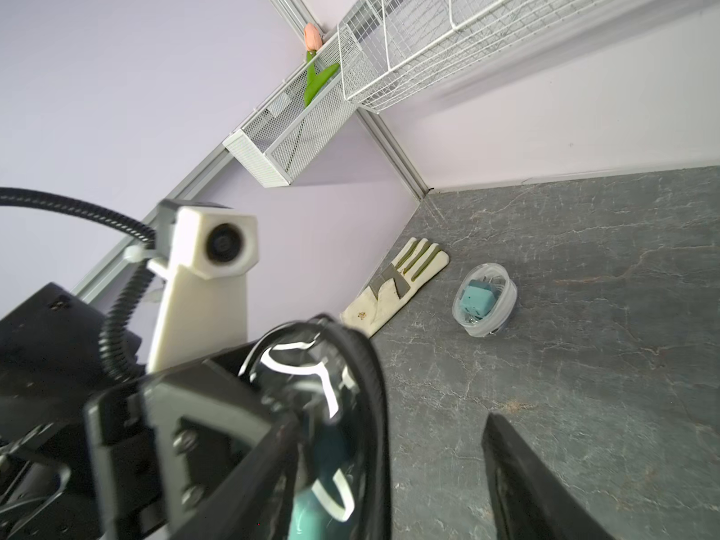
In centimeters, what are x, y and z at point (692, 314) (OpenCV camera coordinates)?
(33.3, 4.2, 27.3)

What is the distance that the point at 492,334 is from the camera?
1.367 ft

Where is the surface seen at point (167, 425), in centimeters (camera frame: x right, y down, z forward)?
(-7.3, 5.5, 12.5)

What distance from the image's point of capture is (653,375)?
0.270m

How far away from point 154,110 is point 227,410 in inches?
23.62

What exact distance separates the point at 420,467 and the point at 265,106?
0.623 meters

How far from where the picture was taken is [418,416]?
423mm

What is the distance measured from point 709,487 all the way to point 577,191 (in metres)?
0.375

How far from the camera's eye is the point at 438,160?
705 mm

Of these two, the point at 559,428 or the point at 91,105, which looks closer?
the point at 559,428

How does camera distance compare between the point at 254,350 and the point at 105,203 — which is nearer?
the point at 254,350

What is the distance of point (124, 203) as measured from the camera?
1.777ft

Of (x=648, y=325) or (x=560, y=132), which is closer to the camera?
(x=648, y=325)

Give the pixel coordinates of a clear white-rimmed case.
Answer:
(508,299)

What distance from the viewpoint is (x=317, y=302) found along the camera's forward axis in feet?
2.327

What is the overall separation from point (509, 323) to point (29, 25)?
779mm

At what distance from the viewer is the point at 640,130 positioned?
372 millimetres

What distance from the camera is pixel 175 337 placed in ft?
0.464
